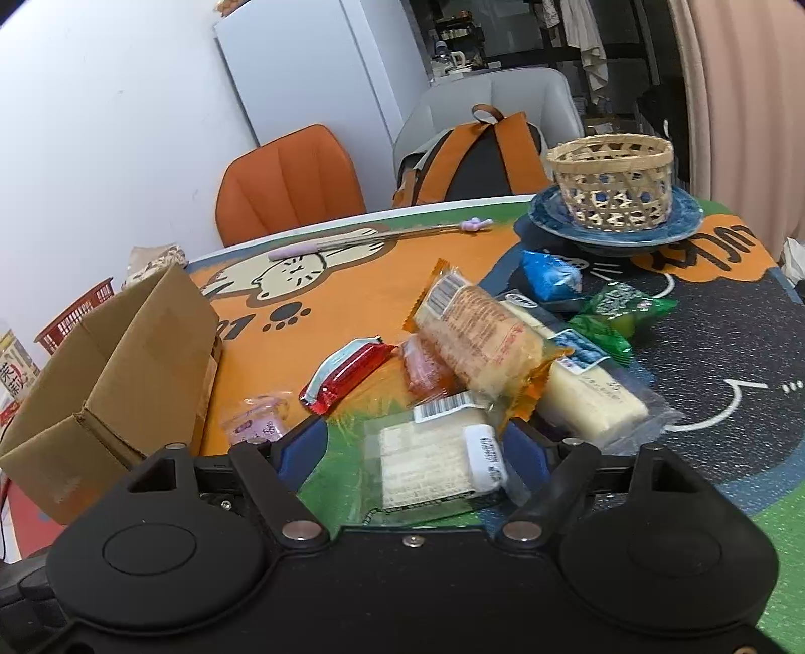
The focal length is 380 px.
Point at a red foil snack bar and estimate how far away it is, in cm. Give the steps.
Position in the image: (347, 375)
Edge pixels: (330, 354), (358, 385)
Size in pixels = √((358 - 330)² + (385 - 354)²) = 42 px
Actual size ≈ 2.7 cm
Distance from the camera = focal length · actual size / size in pixels = 380 · 2.7 / 42 = 24.4 cm
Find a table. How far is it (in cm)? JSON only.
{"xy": [351, 302], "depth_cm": 33.5}
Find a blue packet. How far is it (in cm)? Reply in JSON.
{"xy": [548, 274], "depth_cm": 22.9}
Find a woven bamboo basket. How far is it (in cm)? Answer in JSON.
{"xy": [612, 183], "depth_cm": 23.2}
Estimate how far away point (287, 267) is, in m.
0.459
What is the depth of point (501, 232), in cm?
35.8
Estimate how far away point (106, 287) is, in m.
0.574
